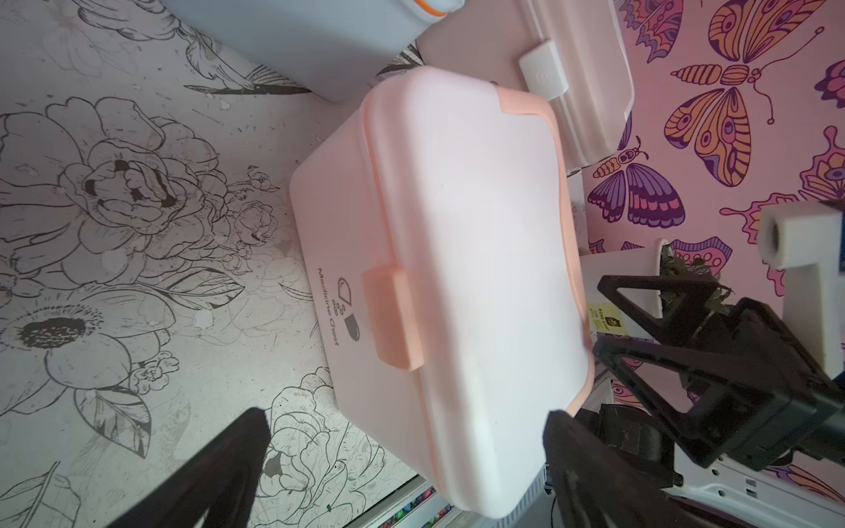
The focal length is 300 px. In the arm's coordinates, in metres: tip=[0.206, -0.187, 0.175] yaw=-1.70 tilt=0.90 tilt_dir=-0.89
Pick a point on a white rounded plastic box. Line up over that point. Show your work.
White rounded plastic box: at (429, 195)
Spot straight below the gripper: (263, 356)
Offset right in the image ≈ 0.022 m
Offset up in the image ≈ 0.080 m
Image right, in the arm's axes = (cos(yaw), sin(yaw)) = (cos(-1.70), sin(-1.70)) = (-0.129, -0.992)
Image up, in the arm's axes = (-sin(yaw), cos(yaw)) = (0.992, -0.129)
Move = offset right × image right + offset up × image up = 0.022 × (-0.129, -0.992) + 0.080 × (0.992, -0.129) = (0.077, -0.032) m
Goal = tip + move = (0.206, -0.187) + (0.077, -0.032) = (0.283, -0.219) m
Distance to move = √(0.077² + (-0.032)²) = 0.083 m
Already lined up (within 0.02 m)? 0.083 ≥ 0.02, so no
